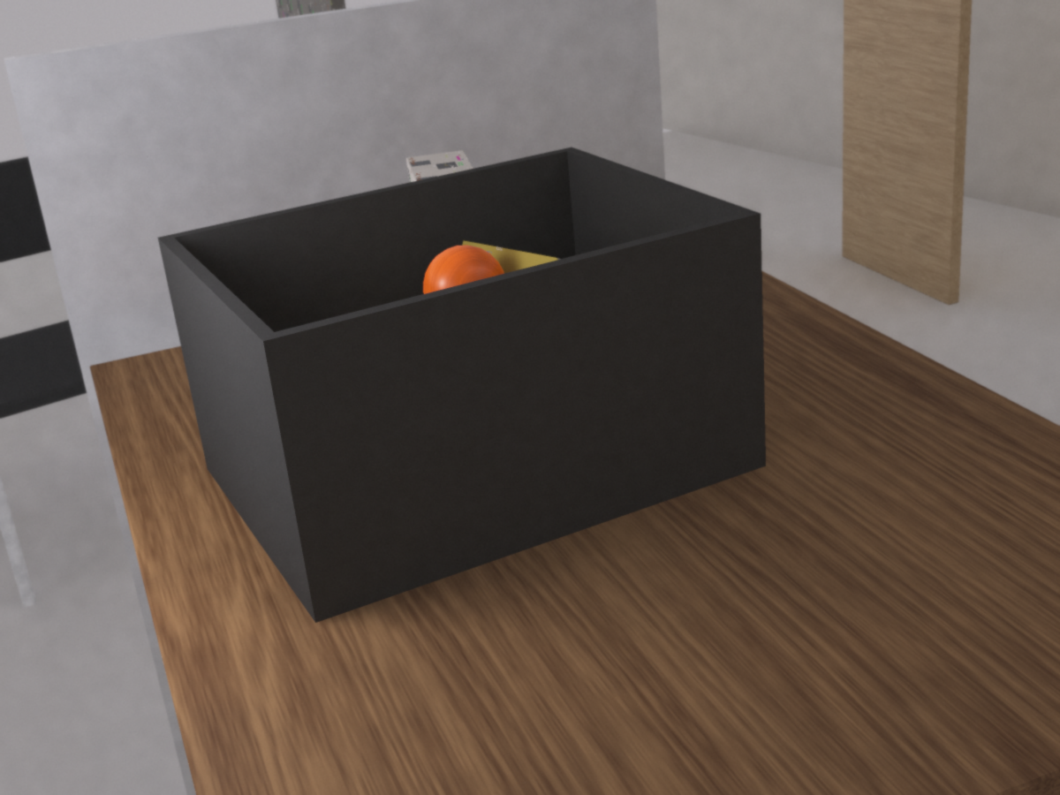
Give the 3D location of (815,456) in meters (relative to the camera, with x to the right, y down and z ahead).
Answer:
(0.242, 0.050, 1.126)

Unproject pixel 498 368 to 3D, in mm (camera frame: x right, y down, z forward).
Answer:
(-23, -21, 964)

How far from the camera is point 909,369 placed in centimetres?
126.9

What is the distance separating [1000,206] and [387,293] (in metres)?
4.002

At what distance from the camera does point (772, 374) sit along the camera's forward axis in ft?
4.220

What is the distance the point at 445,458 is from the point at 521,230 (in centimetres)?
36.6

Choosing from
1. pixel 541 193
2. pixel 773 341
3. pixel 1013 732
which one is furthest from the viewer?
pixel 773 341

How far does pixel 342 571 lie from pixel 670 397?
29.0 centimetres

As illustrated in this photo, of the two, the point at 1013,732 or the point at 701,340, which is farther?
the point at 701,340

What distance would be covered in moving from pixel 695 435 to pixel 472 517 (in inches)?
7.90

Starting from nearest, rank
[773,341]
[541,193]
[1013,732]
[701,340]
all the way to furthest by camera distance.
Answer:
1. [1013,732]
2. [701,340]
3. [541,193]
4. [773,341]

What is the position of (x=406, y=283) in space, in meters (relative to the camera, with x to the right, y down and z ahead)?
(-0.114, -0.105, 1.230)

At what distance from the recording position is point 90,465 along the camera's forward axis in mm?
3468

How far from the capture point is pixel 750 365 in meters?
1.074

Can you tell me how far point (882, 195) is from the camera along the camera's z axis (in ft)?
13.506

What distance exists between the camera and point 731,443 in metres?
1.092

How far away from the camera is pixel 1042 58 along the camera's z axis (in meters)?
4.441

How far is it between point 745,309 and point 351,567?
367 mm

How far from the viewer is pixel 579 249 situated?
1293 mm

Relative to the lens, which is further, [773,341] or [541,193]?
[773,341]

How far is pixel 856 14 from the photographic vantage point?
402.5 centimetres

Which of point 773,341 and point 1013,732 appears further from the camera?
point 773,341

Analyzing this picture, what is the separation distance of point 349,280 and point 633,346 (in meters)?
0.314
